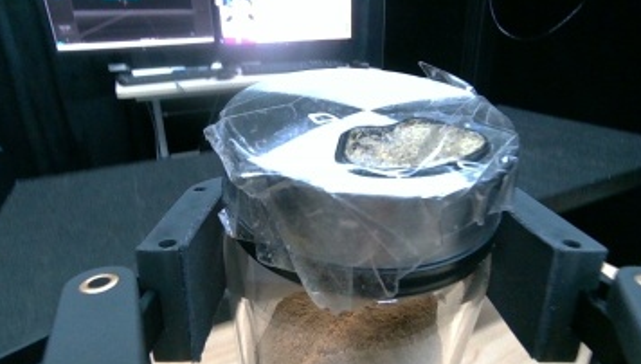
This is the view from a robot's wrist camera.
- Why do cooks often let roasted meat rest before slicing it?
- Resting helps the meat keep more of its juices when it is cut.
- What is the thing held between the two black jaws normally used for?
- Storing dry goods
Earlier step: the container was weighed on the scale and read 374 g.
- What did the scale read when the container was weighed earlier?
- 374 g
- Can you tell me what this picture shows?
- A black gripper holds a clear jar of brown powder with a shiny, plastic-covered lid, with a desk and glowing screens in the dark background.
- Am I right that the spot at pixel (505,13) is closer to the camera than the jar at (361,263), or not? True or false?
- false
- Is the spot at pixel (49,8) at less than 2 m from the camera? True or false?
- true
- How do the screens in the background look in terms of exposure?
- Bright and partly overexposed
